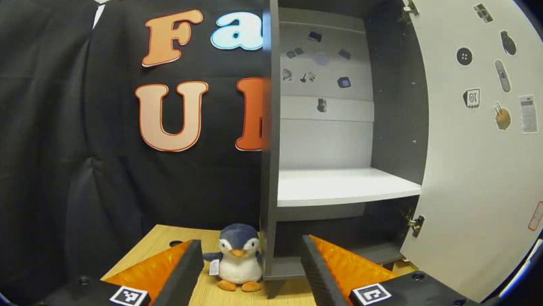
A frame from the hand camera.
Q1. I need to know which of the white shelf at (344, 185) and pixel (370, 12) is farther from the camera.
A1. pixel (370, 12)

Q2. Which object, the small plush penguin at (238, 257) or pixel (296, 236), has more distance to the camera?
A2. pixel (296, 236)

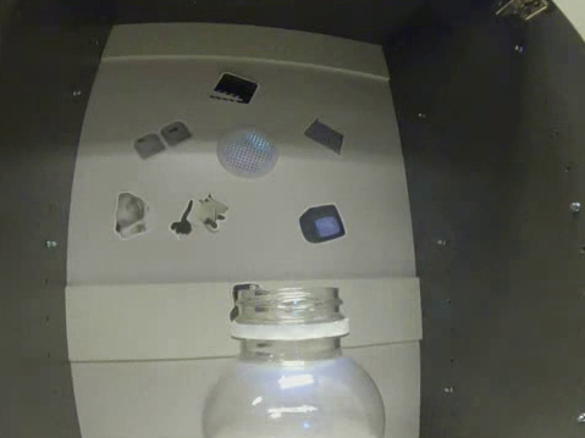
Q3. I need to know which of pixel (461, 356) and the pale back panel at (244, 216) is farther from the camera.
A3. pale back panel at (244, 216)

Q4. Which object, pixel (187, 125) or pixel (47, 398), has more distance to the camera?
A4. pixel (187, 125)

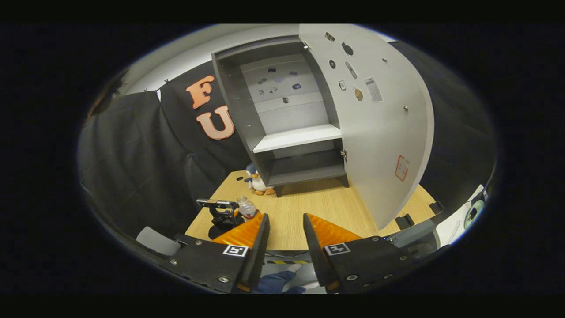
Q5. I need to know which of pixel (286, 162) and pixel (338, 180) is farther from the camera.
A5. pixel (286, 162)

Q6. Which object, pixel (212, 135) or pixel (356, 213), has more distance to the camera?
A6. pixel (212, 135)

